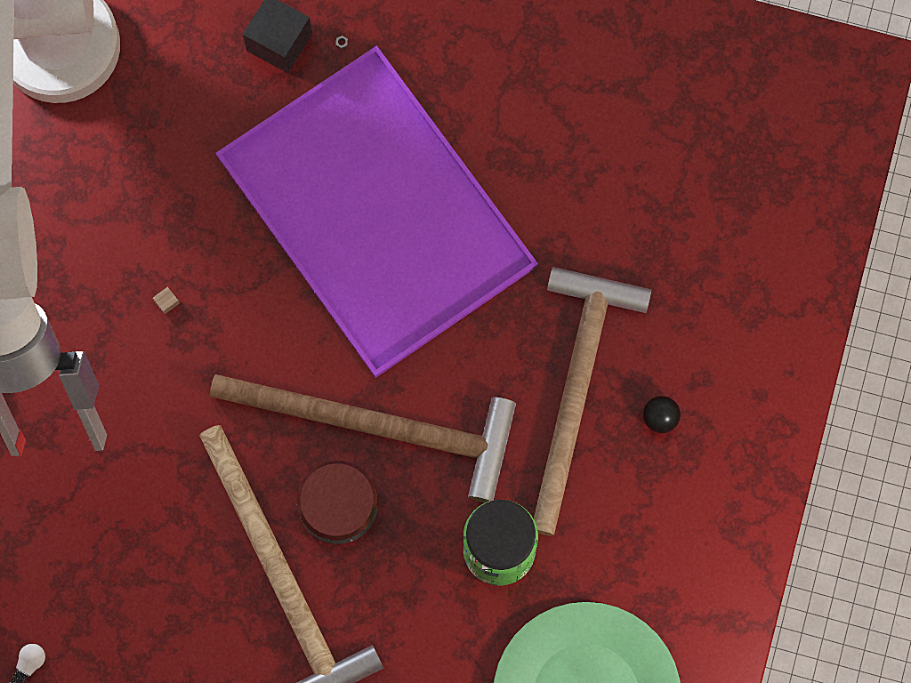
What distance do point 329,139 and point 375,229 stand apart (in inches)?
4.57

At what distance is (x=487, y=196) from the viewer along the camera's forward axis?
2.684 meters

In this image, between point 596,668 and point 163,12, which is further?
point 163,12

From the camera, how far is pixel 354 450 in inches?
103.62

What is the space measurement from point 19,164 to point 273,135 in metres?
0.282

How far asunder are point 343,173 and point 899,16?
107.4 centimetres

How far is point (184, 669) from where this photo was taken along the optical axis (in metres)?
2.580

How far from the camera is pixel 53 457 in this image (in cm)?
263.1

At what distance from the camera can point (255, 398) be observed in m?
2.621

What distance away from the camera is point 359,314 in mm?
2663

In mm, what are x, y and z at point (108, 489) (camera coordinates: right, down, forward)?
(-370, 158, 2623)

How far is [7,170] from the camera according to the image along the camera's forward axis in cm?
222.7

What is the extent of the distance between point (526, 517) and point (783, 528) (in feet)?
0.985

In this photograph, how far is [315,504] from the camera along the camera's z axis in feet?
8.476

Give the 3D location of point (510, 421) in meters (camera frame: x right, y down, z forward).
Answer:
(0.058, 0.086, 2.619)

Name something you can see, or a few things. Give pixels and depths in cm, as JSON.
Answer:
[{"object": "bulb", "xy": [28, 662], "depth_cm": 255.6}, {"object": "jar", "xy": [500, 542], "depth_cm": 249.1}]
